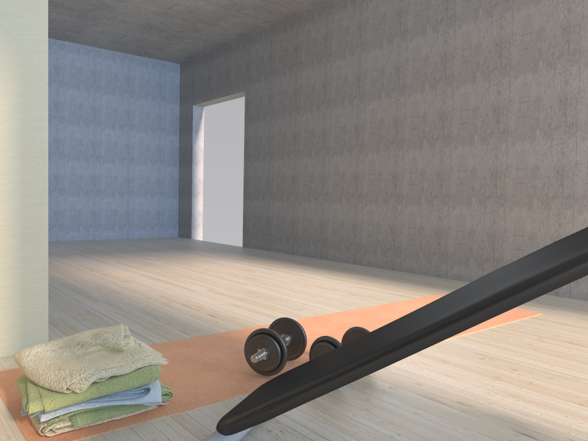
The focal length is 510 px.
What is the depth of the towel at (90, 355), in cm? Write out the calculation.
Opposite edges: (15, 354), (167, 362)
Real span ≈ 47.8 cm
Span in the image = √((167 - 15)² + (362 - 354)²) = 152 px
Depth = focal length · real span / span in the image = 510 · 47.8 / 152 = 160.4 cm
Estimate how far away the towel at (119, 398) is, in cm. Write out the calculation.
Opposite edges: (40, 421), (161, 390)
Real span ≈ 39.1 cm
Span in the image = √((161 - 40)² + (421 - 390)²) = 125 px
Depth = focal length · real span / span in the image = 510 · 39.1 / 125 = 159.5 cm
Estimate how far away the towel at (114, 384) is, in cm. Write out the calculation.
Opposite edges: (18, 389), (158, 378)
Real span ≈ 43.4 cm
Span in the image = √((158 - 18)² + (389 - 378)²) = 140 px
Depth = focal length · real span / span in the image = 510 · 43.4 / 140 = 158.1 cm
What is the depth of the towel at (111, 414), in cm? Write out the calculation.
Opposite edges: (33, 424), (157, 407)
Real span ≈ 39.7 cm
Span in the image = √((157 - 33)² + (424 - 407)²) = 125 px
Depth = focal length · real span / span in the image = 510 · 39.7 / 125 = 162.0 cm
